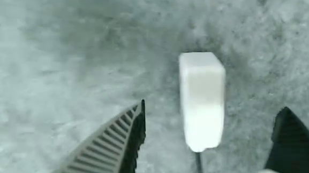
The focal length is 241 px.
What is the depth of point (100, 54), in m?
0.148
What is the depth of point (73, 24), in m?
0.143
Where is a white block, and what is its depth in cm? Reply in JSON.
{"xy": [202, 99], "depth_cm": 12.3}
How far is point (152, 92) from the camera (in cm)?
15.4
